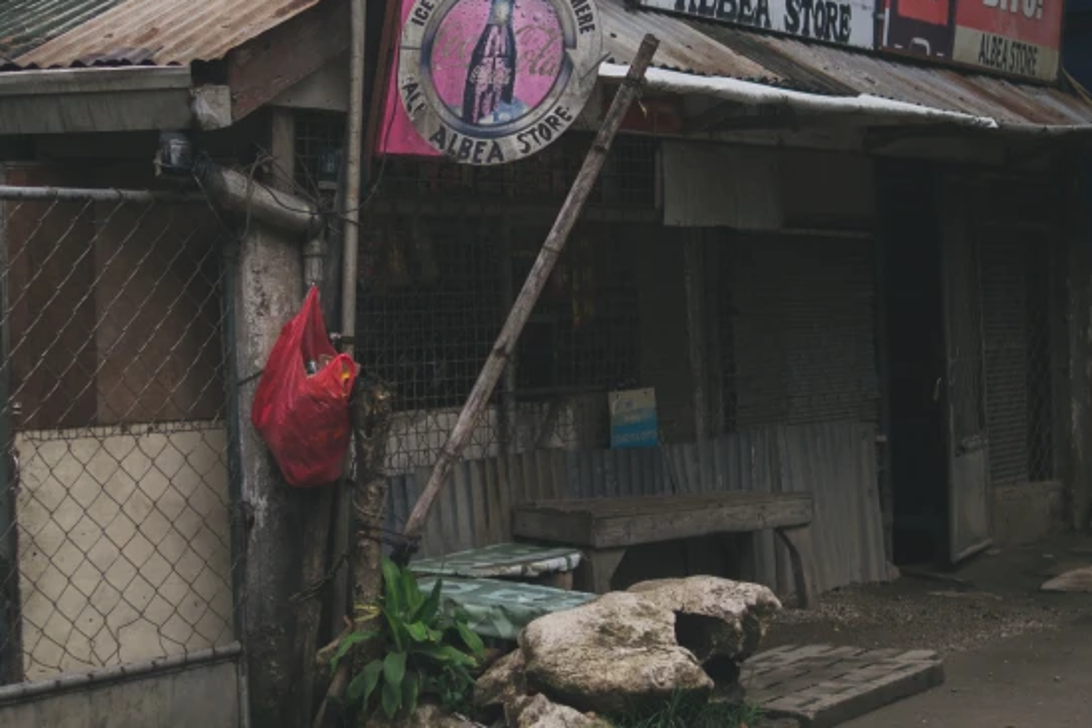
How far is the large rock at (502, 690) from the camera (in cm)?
628.1
